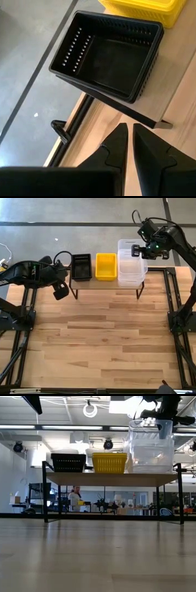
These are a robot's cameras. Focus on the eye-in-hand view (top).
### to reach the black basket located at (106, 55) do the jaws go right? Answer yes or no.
No

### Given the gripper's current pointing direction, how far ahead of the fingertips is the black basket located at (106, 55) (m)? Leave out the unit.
0.250

